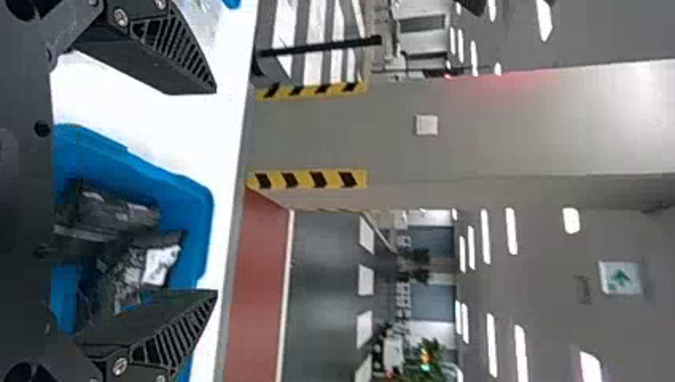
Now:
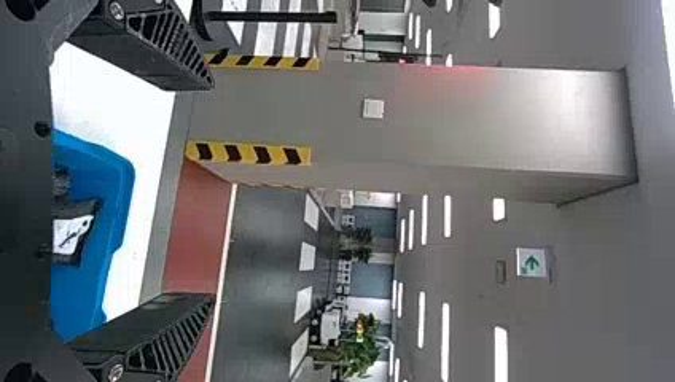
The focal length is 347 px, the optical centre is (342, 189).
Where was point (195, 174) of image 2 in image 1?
[255, 202]
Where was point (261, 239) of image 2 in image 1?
[320, 264]
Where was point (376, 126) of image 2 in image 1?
[430, 143]
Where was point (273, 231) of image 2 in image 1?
[330, 256]
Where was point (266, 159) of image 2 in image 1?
[322, 184]
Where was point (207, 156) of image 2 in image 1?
[267, 185]
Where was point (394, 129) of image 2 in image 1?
[448, 144]
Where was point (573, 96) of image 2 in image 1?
[650, 88]
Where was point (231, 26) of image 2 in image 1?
[281, 61]
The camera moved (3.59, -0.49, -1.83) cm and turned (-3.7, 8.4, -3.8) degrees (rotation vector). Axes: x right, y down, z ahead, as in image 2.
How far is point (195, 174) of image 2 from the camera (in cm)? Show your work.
Match in image 1: (255, 202)
Lens distortion: small
Corrected for the turn = (255, 202) rotated by (3.7, -8.4, 3.8) degrees = (198, 172)
Disparity in x = 198 - 195 = 3 px, too small to triangulate
Depth by eye ≈ 246.2 cm
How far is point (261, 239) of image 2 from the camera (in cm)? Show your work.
Match in image 1: (320, 264)
Lens distortion: small
Corrected for the turn = (320, 264) rotated by (3.7, -8.4, 3.8) degrees = (264, 239)
Disparity in x = 264 - 261 = 3 px, too small to triangulate
Depth by eye ≈ 412.6 cm
